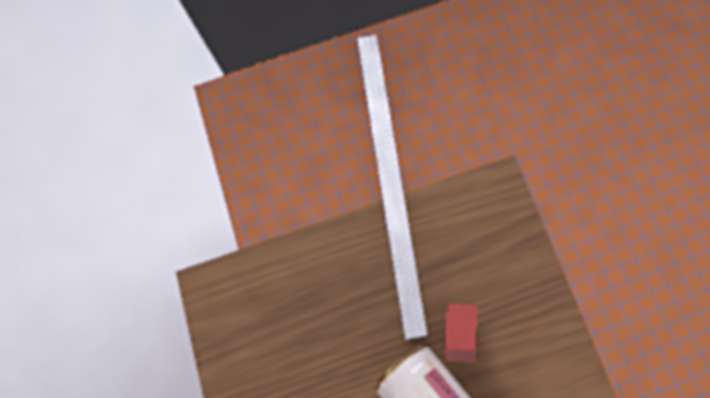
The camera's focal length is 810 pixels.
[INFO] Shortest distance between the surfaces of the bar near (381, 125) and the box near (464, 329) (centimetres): 1.8
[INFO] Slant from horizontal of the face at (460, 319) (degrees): 0
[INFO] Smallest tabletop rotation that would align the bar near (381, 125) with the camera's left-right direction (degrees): 82
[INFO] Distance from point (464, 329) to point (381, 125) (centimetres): 22.0
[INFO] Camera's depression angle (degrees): 70
